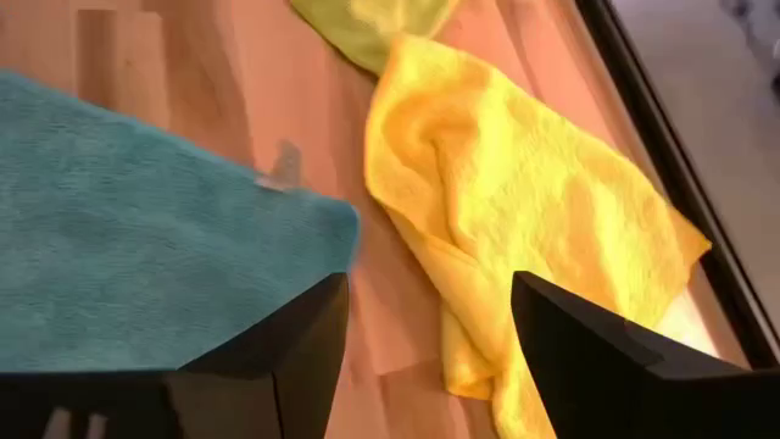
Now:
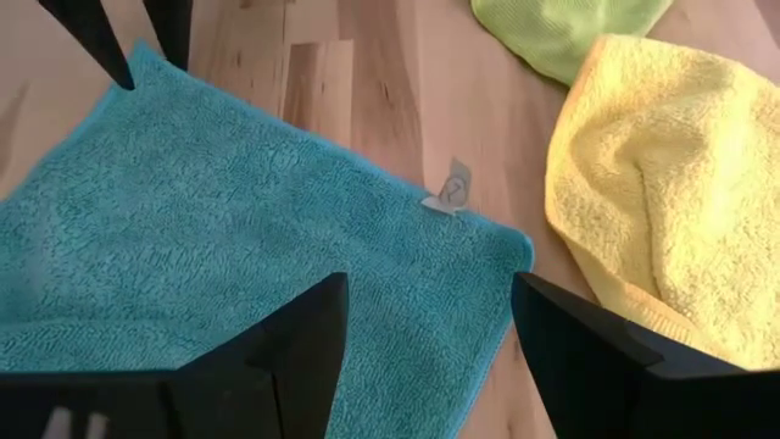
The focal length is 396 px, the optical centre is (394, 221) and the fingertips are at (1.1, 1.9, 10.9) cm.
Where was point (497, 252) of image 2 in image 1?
[330, 222]
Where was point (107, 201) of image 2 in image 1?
out of view
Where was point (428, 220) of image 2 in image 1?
[263, 198]
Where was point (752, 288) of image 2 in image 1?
[510, 231]
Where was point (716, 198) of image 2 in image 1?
[485, 168]
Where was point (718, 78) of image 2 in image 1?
[483, 78]
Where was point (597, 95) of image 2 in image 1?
[401, 86]
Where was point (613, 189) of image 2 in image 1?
[417, 163]
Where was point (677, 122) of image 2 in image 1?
[459, 111]
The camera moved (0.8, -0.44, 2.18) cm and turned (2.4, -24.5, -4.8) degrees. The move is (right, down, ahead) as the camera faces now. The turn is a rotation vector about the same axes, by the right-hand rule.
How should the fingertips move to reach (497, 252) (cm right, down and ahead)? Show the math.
Same point in image 1: (330, 222)
Lens distortion: small
With the camera's turn undone = (330, 222) rotated by (-2.4, 24.5, 4.8) degrees = (502, 241)
Shift in y = 241 - 252 = -11 px
Pixels from centre = 241 - 221 = 20 px
Depth = (focal length · move down - pixels from centre · move ahead) / shift = (396 · (-0.44) - 20 · 2.18) / (-11) = (-174.24 - 43.6) / (-11) = -217.84 / (-11) = 19.8 cm
Right of the camera = (x - centre x) · depth / focal length = (497 - 394) · 19.8 / 396 = 5.2 cm
Down from the camera = (y - centre y) · depth / focal length = (252 - 221) · 19.8 / 396 = 1.6 cm
From the fingertips = (right, down, depth) - fingertips = (5.2, 1.6, 19.8) - (1.1, 1.9, 10.9) = (4.1, -0.3, 8.9) cm
Between the fingers? no
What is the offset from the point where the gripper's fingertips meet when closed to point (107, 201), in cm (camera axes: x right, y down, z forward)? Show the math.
Same point in image 1: out of view, so can't triangulate
Depth by eye ≈ 23.5 cm
Right of the camera ≈ -17.3 cm
Down from the camera ≈ -1.2 cm
From the fingertips = (right, down, depth) - fingertips = (-17.3, -1.2, 23.5) - (1.1, 1.9, 10.9) = (-18.4, -3.1, 12.6) cm
Between the fingers? no
